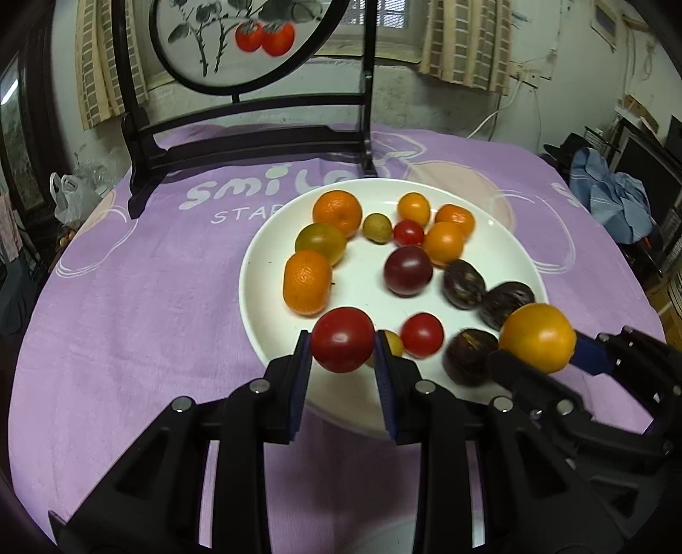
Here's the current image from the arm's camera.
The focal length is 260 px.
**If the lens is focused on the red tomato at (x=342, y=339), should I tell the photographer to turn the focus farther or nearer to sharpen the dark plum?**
farther

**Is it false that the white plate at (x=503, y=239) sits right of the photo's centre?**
no

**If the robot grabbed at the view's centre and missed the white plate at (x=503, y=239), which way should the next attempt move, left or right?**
right

